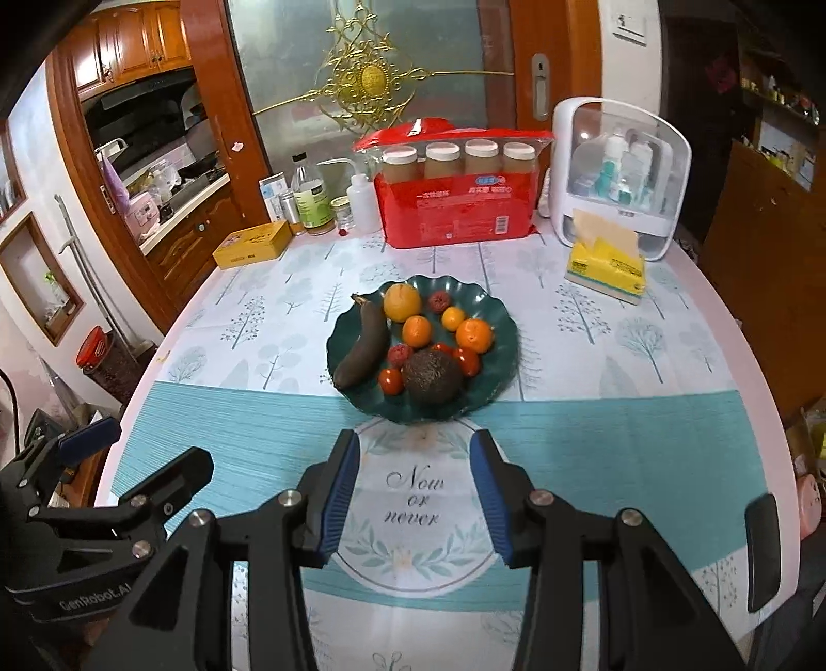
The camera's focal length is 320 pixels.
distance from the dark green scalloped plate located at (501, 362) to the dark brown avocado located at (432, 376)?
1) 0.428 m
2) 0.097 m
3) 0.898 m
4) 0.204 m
2) 0.097 m
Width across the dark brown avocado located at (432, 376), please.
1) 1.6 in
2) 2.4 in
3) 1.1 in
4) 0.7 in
2) 2.4 in
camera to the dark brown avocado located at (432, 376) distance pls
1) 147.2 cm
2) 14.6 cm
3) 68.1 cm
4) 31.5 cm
4) 31.5 cm
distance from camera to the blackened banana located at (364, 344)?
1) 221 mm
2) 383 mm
2) 383 mm
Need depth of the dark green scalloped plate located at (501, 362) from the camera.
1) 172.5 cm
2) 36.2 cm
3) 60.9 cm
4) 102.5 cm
2) 36.2 cm
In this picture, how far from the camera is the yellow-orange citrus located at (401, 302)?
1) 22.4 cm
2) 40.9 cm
2) 40.9 cm
